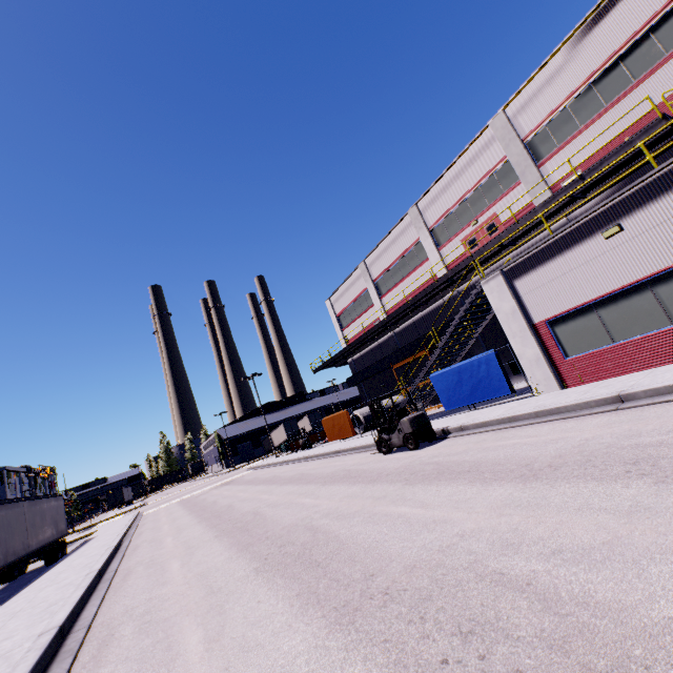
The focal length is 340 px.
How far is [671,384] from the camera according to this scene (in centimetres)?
711

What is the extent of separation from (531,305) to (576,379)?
298cm

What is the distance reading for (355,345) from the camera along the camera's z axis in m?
33.5

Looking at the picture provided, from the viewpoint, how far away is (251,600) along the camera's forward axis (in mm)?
4891

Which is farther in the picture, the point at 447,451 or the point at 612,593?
the point at 447,451

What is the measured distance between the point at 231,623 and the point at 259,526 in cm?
520

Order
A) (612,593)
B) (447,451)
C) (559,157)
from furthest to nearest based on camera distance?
(559,157) > (447,451) > (612,593)

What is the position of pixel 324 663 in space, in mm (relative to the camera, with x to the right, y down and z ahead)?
(-110, 2983, 3074)

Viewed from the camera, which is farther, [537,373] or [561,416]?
[537,373]

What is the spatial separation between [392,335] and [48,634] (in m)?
27.7

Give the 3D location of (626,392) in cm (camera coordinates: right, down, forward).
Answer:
(671, 130, 780)

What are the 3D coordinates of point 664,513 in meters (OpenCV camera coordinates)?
(3.31, 1.79, 3.40)

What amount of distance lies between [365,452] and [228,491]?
11.6 m

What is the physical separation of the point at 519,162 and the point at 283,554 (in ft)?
73.1

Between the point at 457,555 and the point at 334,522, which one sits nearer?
the point at 457,555

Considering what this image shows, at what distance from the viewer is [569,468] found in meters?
5.41

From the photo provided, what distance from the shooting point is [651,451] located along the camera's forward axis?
4.92 metres

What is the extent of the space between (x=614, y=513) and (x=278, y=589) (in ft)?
14.7

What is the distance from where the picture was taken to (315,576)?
16.1 feet

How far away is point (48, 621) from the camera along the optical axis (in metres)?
6.64

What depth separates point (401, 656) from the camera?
9.23ft

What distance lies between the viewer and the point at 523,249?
20188mm

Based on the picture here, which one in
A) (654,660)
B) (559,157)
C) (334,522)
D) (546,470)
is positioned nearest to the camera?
(654,660)
